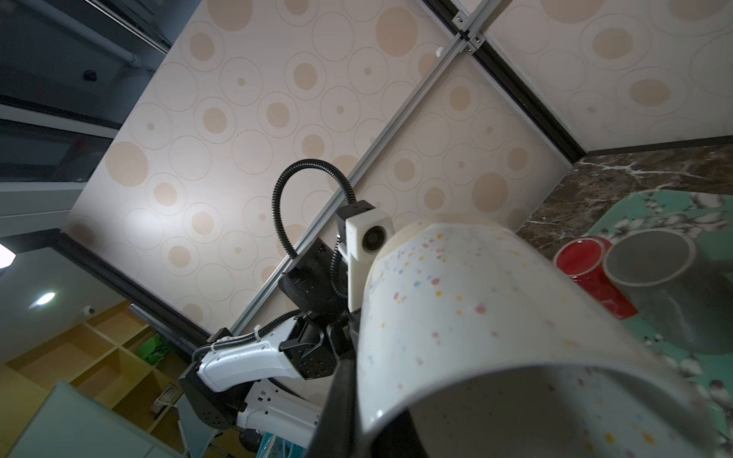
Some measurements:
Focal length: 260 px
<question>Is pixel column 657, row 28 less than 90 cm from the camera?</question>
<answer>Yep</answer>
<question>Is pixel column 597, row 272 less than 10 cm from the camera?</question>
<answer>Nope</answer>
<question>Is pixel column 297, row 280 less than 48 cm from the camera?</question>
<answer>Yep</answer>
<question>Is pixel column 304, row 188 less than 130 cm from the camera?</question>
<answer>Yep</answer>
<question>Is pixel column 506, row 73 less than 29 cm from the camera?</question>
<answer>Nope</answer>
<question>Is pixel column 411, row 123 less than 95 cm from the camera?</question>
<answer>Yep</answer>
